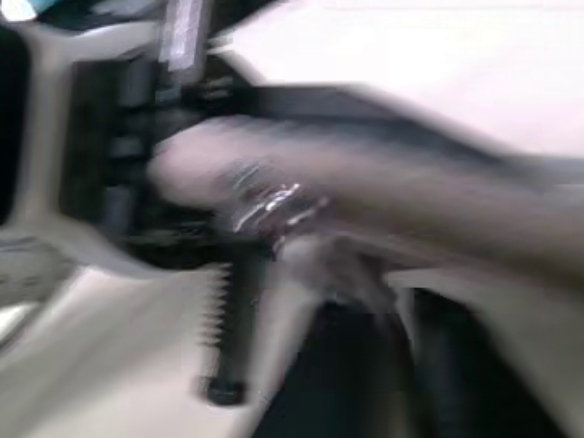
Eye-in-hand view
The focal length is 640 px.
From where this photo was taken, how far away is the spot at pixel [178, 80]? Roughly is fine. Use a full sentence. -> The z-distance from the camera to the spot at pixel [178, 80] is 13 cm.
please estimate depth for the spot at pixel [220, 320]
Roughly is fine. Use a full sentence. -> The spot at pixel [220, 320] is at a depth of 13 cm.
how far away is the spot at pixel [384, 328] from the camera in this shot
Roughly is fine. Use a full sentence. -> Along the camera's viewing axis, the spot at pixel [384, 328] is 8 cm out.
